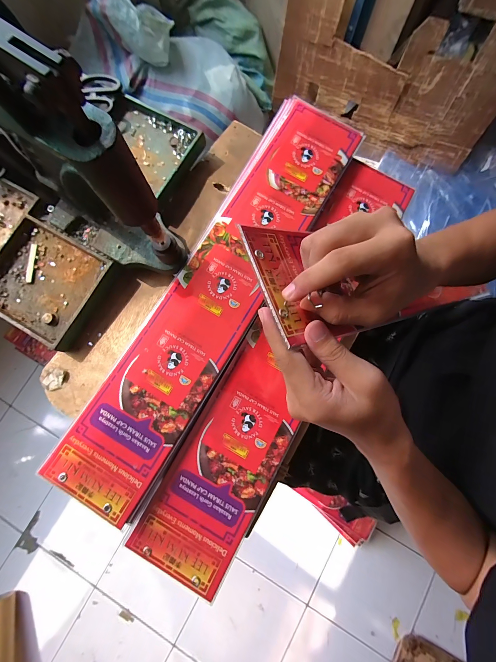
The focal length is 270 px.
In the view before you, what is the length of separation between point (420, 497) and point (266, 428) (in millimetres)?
158

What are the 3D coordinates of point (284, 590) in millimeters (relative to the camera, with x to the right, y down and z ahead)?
(126, 886, 930)

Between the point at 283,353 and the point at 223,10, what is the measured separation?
1.581m

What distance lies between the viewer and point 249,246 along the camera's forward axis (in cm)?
21.6

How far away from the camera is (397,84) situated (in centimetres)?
100.5

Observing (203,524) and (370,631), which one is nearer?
(203,524)

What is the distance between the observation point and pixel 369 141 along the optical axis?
1178 millimetres

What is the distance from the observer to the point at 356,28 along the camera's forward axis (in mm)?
943

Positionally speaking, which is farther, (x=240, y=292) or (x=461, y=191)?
(x=461, y=191)

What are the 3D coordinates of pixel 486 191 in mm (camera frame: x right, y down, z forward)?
(993, -581, 1134)

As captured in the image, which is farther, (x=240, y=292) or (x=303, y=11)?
(x=303, y=11)

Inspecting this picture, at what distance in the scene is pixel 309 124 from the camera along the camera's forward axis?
0.388m

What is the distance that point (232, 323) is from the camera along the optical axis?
33.5 cm

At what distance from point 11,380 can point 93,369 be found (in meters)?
1.107

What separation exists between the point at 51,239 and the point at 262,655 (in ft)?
4.498

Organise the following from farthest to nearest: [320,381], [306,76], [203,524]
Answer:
[306,76] > [203,524] > [320,381]

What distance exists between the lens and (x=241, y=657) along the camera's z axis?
92.2cm

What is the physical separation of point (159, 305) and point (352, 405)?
0.248 m

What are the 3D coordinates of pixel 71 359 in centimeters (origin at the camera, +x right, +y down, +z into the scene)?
(-23.0, 3.7, 35.6)

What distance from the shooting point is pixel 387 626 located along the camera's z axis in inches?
35.88

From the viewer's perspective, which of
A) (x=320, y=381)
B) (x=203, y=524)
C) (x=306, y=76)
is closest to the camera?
(x=320, y=381)

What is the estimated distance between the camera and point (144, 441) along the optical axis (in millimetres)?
303

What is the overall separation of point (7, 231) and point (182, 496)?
0.425 m
